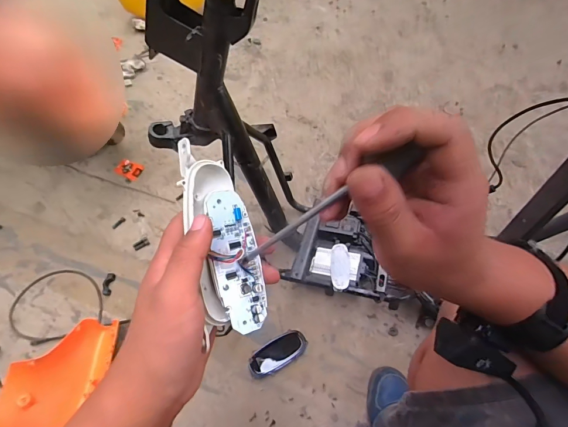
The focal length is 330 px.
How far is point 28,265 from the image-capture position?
80.3cm

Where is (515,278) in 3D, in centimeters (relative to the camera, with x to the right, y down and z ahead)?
(16.3, 4.5, 23.3)

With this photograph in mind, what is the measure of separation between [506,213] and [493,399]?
805 mm

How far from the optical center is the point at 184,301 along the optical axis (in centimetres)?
20.9

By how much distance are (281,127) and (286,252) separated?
0.433 meters

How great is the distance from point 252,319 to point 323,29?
134.8 centimetres

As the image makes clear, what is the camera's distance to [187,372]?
221mm

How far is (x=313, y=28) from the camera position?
1317mm

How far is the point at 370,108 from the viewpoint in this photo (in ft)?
3.653

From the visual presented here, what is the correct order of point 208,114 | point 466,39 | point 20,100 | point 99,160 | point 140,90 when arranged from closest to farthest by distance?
point 208,114 < point 20,100 < point 99,160 < point 140,90 < point 466,39

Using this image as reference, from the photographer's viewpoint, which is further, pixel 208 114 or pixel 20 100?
pixel 20 100

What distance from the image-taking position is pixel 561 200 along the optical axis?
490 mm

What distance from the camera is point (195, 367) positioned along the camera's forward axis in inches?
9.03

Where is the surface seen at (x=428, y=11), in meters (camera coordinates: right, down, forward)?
(0.621, -0.868, 1.425)

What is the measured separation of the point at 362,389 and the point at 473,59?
49.87 inches

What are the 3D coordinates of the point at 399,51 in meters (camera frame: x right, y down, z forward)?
(0.442, -0.622, 1.272)

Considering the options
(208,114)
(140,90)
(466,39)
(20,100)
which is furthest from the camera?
(466,39)

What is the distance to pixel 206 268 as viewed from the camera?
0.851 feet

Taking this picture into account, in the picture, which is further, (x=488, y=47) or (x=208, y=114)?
(x=488, y=47)

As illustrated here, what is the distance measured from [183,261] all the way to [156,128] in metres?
0.477

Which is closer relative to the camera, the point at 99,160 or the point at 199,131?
the point at 199,131

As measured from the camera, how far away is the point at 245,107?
42.30 inches

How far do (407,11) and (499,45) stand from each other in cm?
40.1
